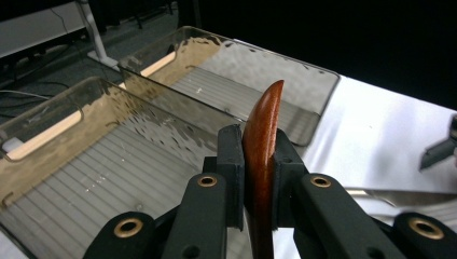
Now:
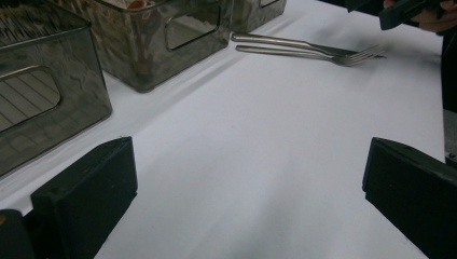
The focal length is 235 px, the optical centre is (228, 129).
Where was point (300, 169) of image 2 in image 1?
out of view
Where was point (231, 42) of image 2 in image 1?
hidden
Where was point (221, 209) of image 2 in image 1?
out of view
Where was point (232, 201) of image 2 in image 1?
out of view
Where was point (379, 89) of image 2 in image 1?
out of view
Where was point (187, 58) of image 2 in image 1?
out of view
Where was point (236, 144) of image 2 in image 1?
out of view
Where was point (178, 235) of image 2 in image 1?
out of view
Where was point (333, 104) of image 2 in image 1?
out of view
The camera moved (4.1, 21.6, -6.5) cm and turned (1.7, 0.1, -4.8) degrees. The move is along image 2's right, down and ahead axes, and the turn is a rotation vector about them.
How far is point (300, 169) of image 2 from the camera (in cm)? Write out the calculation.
Same point in image 1: out of view, so can't triangulate
Depth ~ 18.7 cm
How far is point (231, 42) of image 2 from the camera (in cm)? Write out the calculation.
Same point in image 1: hidden, so can't triangulate
Depth ~ 32.4 cm
